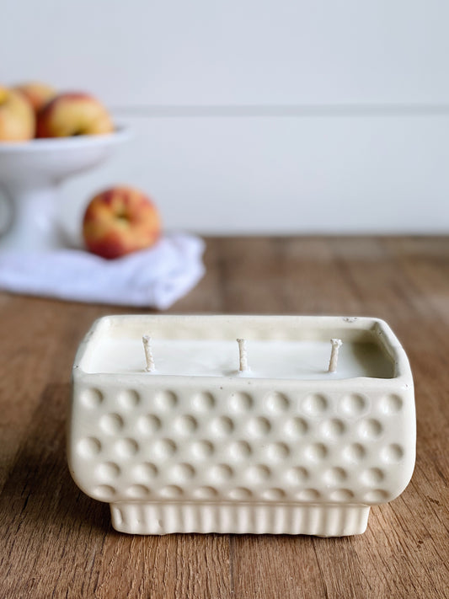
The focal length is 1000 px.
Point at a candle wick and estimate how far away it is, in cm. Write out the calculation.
Position in the image: (148, 353)
Edge pixels: (145, 334), (151, 371)
Size in pixels = sqrt((151 - 145)**2 + (371 - 334)**2) = 37 px
Real size ~ 1.7 cm
Depth = focal length * real size / size in pixels = 1000 * 1.7 / 37 = 45.9 cm
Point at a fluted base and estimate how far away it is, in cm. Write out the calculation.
Position in the image: (239, 517)
Edge pixels: (113, 517), (366, 520)
Size in pixels = sqrt((366 - 113)**2 + (520 - 517)**2) = 253 px
Real size ~ 11.9 cm
Depth = focal length * real size / size in pixels = 1000 * 11.9 / 253 = 47.0 cm
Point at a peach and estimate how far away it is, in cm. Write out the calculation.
Position in the image: (120, 222)
Edge pixels: (82, 233), (157, 211)
Size in pixels = sqrt((157 - 82)**2 + (233 - 211)**2) = 78 px
Real size ~ 7.2 cm
Depth = focal length * real size / size in pixels = 1000 * 7.2 / 78 = 92.3 cm
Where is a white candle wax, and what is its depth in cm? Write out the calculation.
Position in the image: (229, 362)
Edge pixels: (93, 355), (391, 362)
Size in pixels = sqrt((391 - 93)**2 + (362 - 355)**2) = 298 px
Real size ~ 14.3 cm
Depth = focal length * real size / size in pixels = 1000 * 14.3 / 298 = 48.0 cm
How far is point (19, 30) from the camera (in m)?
1.05
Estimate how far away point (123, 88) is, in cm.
106.8
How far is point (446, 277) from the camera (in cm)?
88.7
